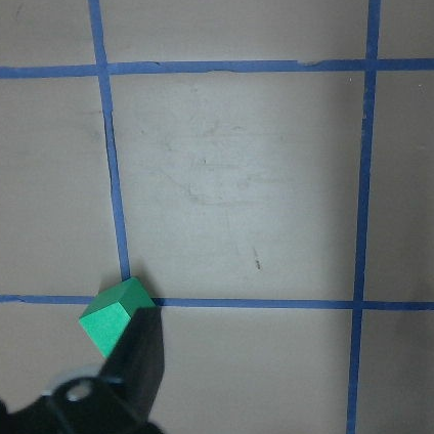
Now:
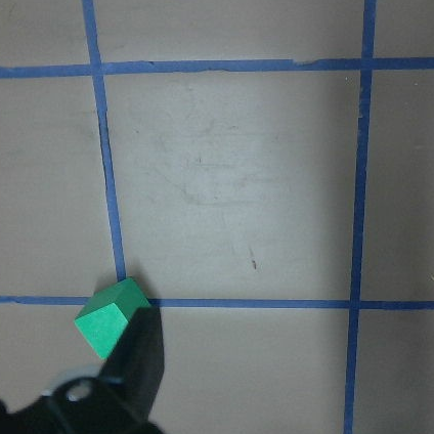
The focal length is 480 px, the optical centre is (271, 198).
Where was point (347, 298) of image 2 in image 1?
[350, 298]
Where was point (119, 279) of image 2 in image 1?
[123, 279]
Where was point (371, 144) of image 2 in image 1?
[374, 145]
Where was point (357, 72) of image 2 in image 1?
[361, 73]
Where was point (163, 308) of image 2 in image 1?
[166, 308]
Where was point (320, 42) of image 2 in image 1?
[325, 43]
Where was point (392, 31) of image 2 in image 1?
[396, 32]
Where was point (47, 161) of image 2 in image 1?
[53, 160]
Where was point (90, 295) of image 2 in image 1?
[95, 294]
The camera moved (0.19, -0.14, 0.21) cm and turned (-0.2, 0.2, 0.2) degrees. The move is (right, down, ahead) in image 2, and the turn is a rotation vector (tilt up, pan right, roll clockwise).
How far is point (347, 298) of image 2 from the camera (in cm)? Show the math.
Same point in image 1: (350, 298)
Lens distortion: small
Corrected for the turn = (350, 298) rotated by (0.2, -0.2, -0.2) degrees = (349, 296)
Disparity in x = 349 - 347 = 2 px, too small to triangulate
Depth by eye: about 48.5 cm
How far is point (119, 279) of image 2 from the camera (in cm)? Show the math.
Same point in image 1: (123, 279)
Lens distortion: small
Corrected for the turn = (123, 279) rotated by (0.2, -0.2, -0.2) degrees = (122, 278)
Disparity in x = 122 - 119 = 3 px, too small to triangulate
Depth by eye: about 49.2 cm
